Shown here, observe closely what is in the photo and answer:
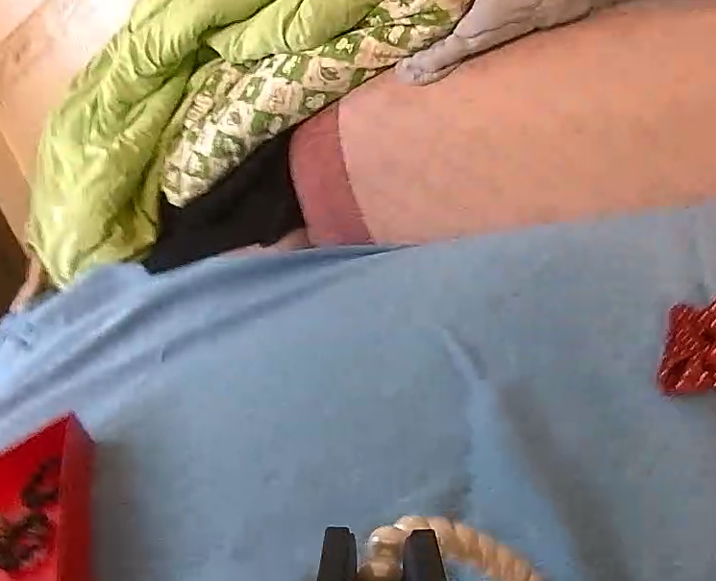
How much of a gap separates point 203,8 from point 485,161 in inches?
15.97

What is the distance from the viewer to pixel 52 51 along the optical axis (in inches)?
41.52

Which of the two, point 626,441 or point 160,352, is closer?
point 626,441

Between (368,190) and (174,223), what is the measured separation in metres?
0.314

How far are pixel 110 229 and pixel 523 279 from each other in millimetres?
588

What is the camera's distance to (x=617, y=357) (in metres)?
0.328

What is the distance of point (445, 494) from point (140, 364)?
1.305ft

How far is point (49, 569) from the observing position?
0.333 meters

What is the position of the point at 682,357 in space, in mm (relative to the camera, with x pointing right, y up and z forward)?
(170, -30, 274)

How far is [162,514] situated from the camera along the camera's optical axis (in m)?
0.354

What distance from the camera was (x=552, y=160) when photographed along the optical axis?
0.550 metres

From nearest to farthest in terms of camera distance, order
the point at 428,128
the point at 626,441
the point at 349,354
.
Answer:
1. the point at 626,441
2. the point at 349,354
3. the point at 428,128

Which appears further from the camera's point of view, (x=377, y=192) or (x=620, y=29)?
(x=377, y=192)

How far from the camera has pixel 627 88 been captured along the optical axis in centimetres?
50.3

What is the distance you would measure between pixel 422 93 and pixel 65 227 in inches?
21.02

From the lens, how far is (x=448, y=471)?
0.300 m

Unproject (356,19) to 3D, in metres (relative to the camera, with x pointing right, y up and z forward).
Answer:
(-0.003, 0.303, 0.608)

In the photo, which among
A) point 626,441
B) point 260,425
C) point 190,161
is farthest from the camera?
point 190,161

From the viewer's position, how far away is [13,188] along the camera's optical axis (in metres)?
1.242

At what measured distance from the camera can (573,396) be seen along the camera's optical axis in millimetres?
314

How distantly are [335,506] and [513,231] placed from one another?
342 millimetres

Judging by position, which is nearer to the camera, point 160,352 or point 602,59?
point 602,59

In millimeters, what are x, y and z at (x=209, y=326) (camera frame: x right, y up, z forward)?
(-152, -35, 588)
